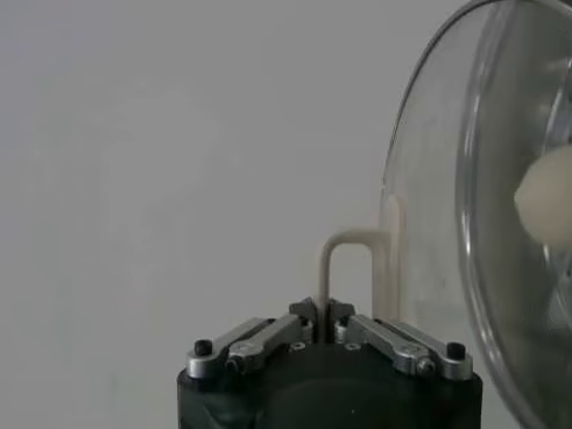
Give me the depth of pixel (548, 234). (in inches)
Around 10.6 in.

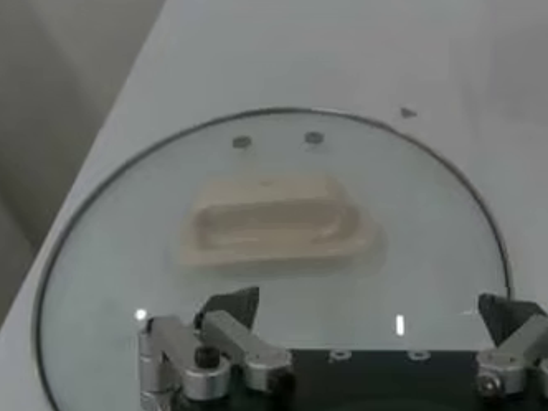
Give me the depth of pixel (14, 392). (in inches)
Around 12.3 in.

